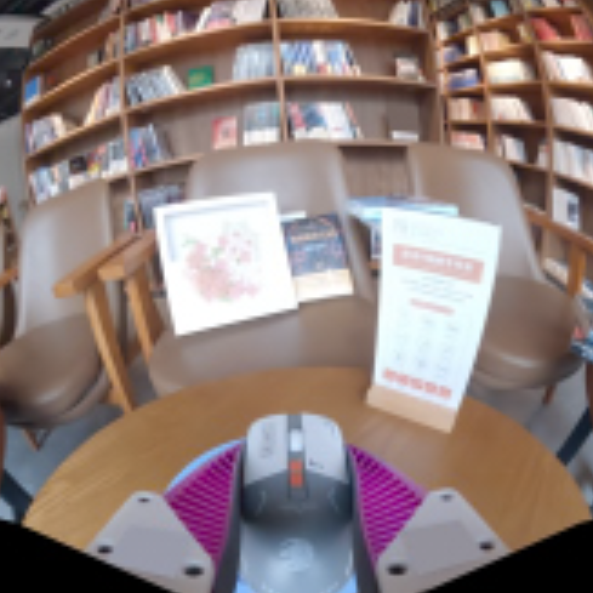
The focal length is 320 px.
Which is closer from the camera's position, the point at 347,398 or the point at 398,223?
the point at 398,223

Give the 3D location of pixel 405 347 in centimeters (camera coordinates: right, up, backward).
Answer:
(10.8, -4.9, -30.0)

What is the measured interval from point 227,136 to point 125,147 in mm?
591

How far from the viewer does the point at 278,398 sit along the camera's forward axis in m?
0.358

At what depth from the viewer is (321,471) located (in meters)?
0.114

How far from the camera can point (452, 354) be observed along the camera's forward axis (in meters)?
0.270

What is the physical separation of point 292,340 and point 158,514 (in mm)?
557

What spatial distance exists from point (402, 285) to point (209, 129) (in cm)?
181.3

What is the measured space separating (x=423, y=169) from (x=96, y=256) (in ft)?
2.994

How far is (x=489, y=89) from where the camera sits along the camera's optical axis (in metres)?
1.918

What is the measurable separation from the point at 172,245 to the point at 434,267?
56.9cm

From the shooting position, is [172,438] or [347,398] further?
[347,398]

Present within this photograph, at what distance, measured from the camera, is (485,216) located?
856 millimetres

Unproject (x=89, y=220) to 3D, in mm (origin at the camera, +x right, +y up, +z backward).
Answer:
(-635, 251, -807)

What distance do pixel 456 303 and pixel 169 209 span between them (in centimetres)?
60.4

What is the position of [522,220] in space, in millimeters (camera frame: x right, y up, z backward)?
(763, 281, -859)

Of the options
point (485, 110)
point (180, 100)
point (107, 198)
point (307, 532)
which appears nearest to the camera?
point (307, 532)

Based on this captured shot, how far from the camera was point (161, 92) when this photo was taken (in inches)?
51.76

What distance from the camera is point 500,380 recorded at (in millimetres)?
551

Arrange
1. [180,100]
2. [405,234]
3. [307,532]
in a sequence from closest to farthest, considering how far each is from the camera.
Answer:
[307,532] → [405,234] → [180,100]

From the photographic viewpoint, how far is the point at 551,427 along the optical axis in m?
0.794

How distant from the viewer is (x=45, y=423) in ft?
1.643

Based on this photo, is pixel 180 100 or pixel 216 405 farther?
pixel 180 100
